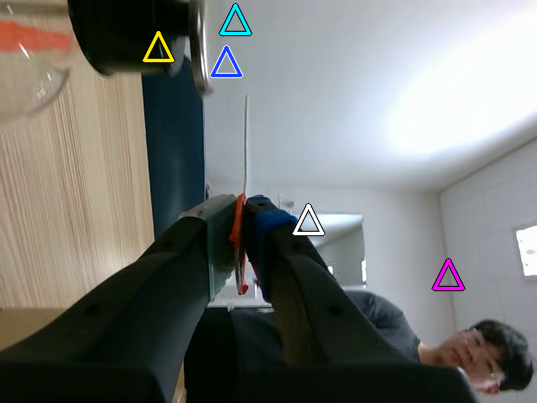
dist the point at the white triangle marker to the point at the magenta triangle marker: 1.20 metres
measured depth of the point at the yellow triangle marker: 0.10 metres
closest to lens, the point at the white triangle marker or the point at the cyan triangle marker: the point at the cyan triangle marker
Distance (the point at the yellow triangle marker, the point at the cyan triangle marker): 1.17 metres
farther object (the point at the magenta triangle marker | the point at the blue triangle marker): the point at the magenta triangle marker
